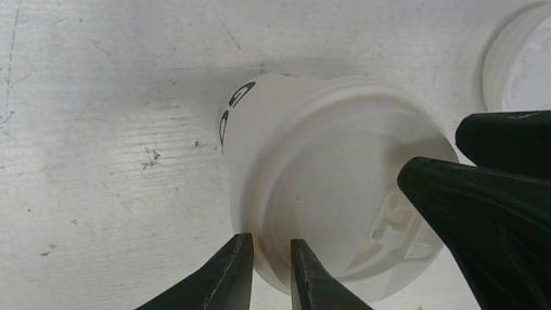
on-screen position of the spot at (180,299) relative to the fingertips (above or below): below
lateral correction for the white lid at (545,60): right
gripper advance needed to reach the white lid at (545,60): 17.3 centimetres
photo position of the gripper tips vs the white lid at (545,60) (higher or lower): lower
